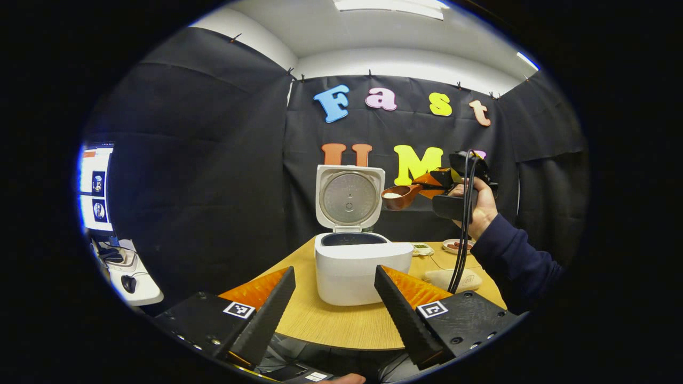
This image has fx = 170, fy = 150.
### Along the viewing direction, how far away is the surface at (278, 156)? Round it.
96 centimetres

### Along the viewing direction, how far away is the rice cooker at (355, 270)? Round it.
29 centimetres

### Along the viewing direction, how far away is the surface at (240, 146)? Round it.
73 centimetres

